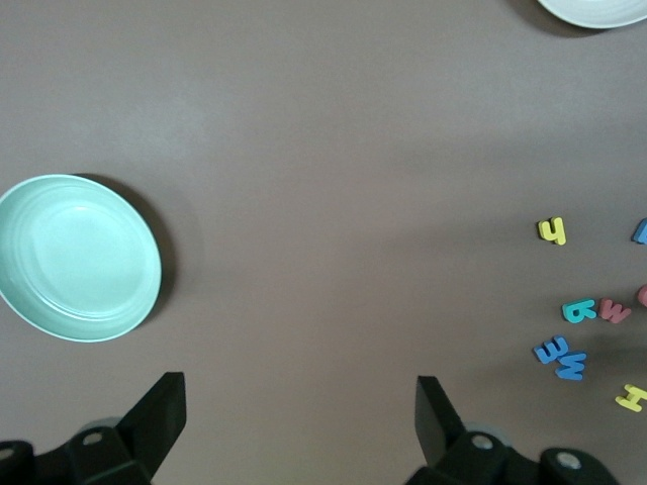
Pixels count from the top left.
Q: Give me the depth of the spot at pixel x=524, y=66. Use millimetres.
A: 407 millimetres
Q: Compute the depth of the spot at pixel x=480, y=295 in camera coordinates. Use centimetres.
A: 47.6 centimetres
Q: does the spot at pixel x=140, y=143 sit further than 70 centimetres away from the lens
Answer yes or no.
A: no
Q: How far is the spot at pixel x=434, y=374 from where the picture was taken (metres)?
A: 0.505 metres
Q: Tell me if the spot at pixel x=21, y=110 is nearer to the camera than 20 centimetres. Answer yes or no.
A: no
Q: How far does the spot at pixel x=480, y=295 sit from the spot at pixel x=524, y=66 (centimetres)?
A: 25.9 centimetres
